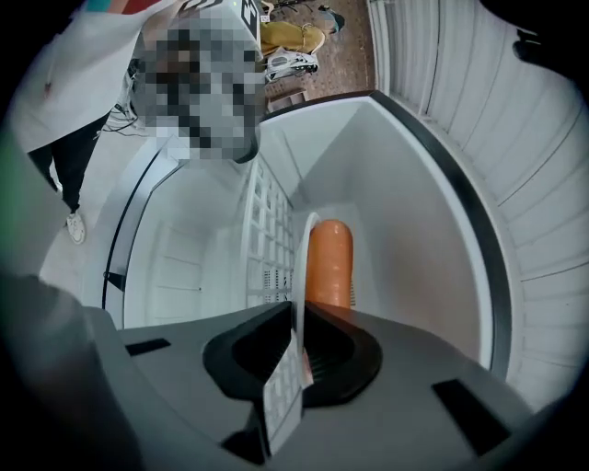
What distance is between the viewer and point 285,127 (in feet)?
0.512

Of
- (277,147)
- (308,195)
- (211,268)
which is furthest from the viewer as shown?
(211,268)

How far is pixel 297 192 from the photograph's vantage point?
10.58 inches

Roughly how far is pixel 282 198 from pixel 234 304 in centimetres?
25.7

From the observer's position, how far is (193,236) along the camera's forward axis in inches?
12.35

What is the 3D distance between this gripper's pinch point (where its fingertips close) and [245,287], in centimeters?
3.8

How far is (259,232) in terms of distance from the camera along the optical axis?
0.527 feet

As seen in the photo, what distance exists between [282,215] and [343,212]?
134 mm

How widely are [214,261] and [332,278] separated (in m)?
0.324

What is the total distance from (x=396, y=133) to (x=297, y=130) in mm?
120

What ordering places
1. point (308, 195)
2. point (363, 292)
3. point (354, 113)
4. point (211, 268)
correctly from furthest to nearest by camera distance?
1. point (211, 268)
2. point (308, 195)
3. point (363, 292)
4. point (354, 113)

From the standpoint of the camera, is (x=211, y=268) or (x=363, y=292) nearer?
(x=363, y=292)

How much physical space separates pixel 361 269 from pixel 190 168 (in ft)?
1.183

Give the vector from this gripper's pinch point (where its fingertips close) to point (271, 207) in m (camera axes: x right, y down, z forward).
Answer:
(-0.029, -0.094, 0.100)

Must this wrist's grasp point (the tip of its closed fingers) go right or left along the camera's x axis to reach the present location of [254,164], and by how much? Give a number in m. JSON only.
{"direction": "left", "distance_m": 0.050}

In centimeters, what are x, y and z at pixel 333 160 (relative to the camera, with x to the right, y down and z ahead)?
(6.1, -11.9, 20.5)

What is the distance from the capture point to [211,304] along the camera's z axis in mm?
292

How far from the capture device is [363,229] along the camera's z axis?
253 mm

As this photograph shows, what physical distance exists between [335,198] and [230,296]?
323 millimetres

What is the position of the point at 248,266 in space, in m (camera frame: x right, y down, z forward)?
(-0.044, 0.030, 0.124)

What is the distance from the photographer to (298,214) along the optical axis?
312 millimetres

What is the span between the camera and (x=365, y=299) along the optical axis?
22.3 centimetres

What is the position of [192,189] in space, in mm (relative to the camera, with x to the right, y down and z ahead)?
(-205, -90, 234)

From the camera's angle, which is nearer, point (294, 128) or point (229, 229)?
point (294, 128)

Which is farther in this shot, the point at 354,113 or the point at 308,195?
the point at 308,195

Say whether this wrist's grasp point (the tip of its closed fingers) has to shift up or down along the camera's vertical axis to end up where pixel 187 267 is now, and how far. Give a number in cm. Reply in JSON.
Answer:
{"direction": "down", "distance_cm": 2.8}

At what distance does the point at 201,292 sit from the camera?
30.7 cm
